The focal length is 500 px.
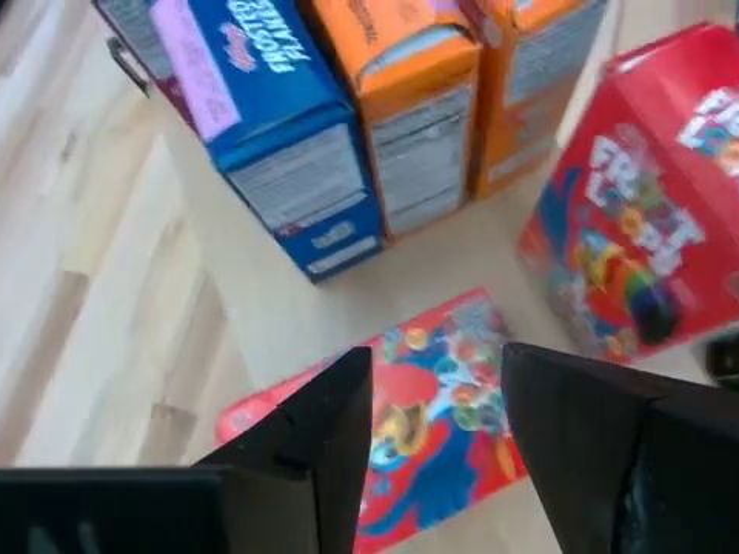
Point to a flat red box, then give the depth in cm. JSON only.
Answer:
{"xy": [408, 408], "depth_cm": 20.5}

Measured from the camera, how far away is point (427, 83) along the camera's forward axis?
0.479ft

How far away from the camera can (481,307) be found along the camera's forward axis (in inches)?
8.79

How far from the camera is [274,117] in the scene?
139 mm

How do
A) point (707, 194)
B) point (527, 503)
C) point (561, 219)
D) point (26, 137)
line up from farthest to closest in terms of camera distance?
point (26, 137) → point (527, 503) → point (561, 219) → point (707, 194)

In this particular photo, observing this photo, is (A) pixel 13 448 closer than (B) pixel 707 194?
No

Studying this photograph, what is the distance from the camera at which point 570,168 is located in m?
0.17

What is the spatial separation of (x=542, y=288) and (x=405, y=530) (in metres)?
0.12

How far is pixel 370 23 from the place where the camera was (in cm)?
14.4

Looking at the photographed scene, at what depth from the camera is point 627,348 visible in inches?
7.51

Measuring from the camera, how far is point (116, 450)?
15.56 inches

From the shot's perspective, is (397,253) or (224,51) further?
(397,253)

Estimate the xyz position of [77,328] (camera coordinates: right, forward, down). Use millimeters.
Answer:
(-249, 433, 44)

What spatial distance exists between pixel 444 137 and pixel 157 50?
0.371ft

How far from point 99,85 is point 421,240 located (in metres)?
0.44

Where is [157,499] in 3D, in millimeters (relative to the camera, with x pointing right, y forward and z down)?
(-15, 36, 16)

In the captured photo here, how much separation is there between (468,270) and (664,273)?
108 millimetres

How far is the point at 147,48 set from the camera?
7.43 inches
